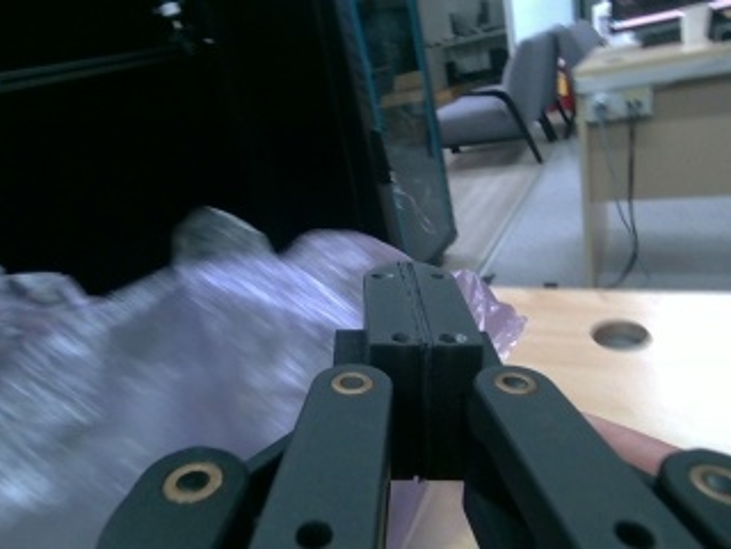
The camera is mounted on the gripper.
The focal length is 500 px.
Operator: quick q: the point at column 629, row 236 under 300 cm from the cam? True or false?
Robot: True.
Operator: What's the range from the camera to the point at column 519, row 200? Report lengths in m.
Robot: Estimated at 2.692 m.
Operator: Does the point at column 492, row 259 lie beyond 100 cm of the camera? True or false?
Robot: True.
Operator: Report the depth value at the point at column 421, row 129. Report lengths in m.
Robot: Close to 1.944 m.
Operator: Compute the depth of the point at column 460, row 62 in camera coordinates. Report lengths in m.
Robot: 7.078 m, roughly.
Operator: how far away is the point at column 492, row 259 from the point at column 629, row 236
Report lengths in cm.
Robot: Looks like 56.0 cm.
